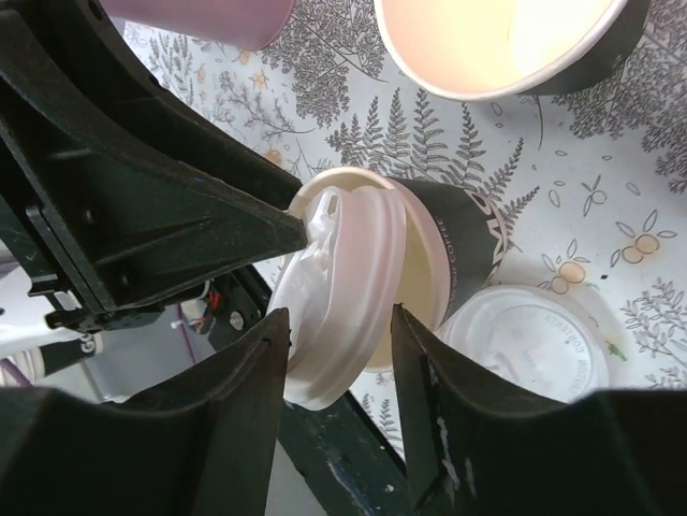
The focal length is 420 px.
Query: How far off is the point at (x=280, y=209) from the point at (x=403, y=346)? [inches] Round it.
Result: 4 inches.
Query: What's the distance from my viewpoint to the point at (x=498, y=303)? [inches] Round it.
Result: 10 inches.
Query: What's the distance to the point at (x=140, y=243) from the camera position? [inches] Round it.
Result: 6 inches.
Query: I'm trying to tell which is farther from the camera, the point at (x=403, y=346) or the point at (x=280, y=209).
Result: The point at (x=280, y=209).
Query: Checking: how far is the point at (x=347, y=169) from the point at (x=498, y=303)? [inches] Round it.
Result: 5 inches.
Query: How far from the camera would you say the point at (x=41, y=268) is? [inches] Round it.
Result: 6 inches.
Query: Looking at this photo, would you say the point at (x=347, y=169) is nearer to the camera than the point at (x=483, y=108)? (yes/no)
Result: Yes.
